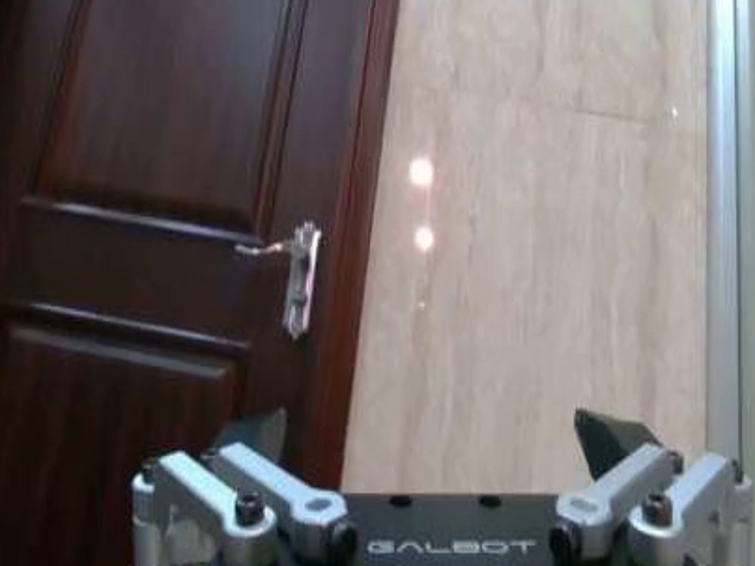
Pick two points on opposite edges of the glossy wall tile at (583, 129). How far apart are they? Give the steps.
Real size ≈ 51.4 cm
Opposite edges: (386, 127), (706, 131)
Apparent size = √((706 - 386)² + (131 - 127)²) = 320 px
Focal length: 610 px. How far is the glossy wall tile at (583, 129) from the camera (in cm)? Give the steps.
Depth = focal length × real size / apparent size = 610 × 51.4 / 320 = 98.0 cm
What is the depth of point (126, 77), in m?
1.135
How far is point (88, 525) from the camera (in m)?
0.960
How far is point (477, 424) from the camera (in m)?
0.877
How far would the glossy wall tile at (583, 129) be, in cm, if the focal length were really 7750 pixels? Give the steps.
Depth = focal length × real size / apparent size = 7750 × 51.4 / 320 = 1244.8 cm
